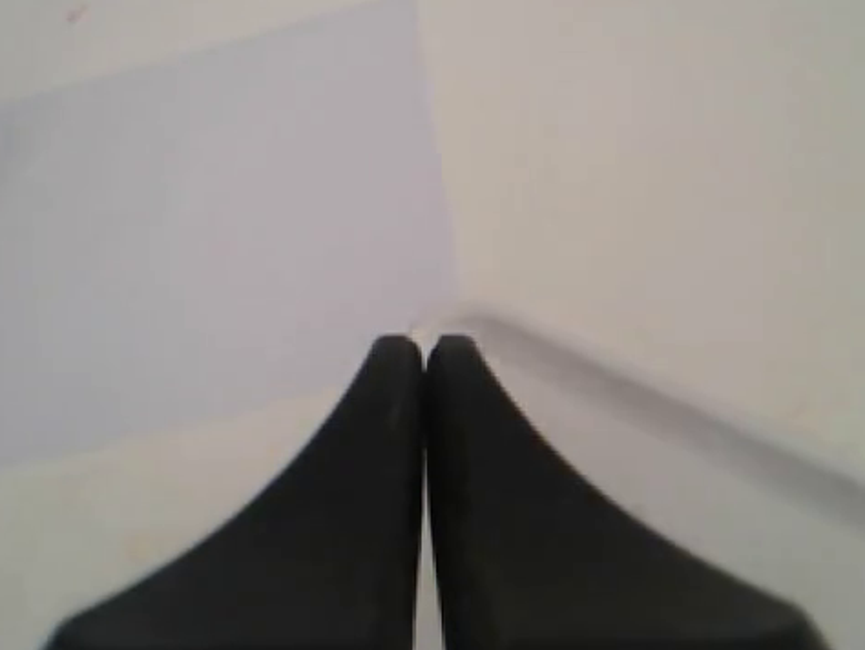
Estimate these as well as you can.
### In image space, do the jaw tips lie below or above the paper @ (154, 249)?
below

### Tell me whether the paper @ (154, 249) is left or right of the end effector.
left

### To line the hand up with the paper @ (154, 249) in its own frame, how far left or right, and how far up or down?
115 mm left, 89 mm down

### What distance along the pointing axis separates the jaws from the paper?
278 mm

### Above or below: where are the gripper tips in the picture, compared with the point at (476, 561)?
above

